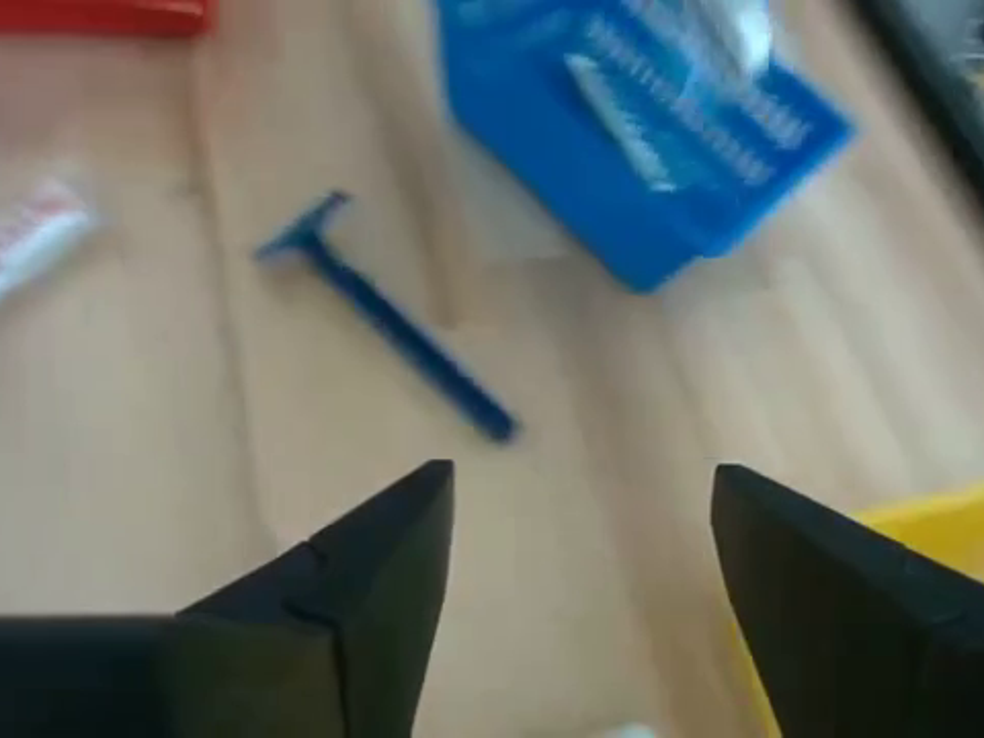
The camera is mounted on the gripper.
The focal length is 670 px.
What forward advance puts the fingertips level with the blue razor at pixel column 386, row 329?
136 millimetres.
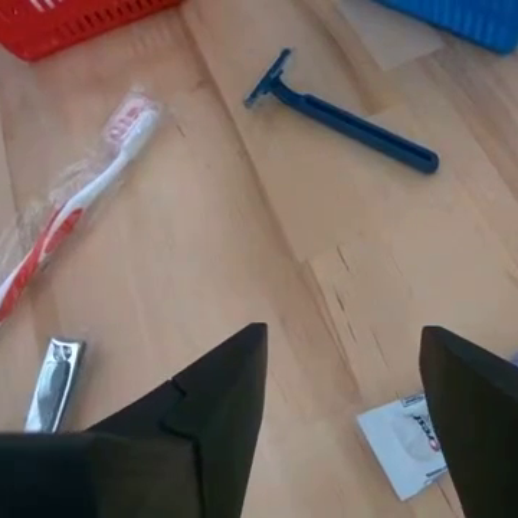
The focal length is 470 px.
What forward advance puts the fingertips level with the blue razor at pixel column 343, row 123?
168 millimetres.
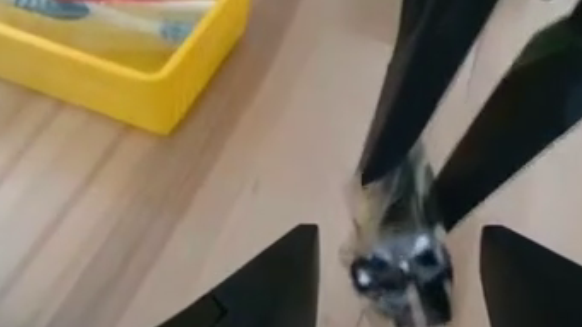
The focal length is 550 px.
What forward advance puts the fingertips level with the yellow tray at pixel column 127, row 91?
144 millimetres.
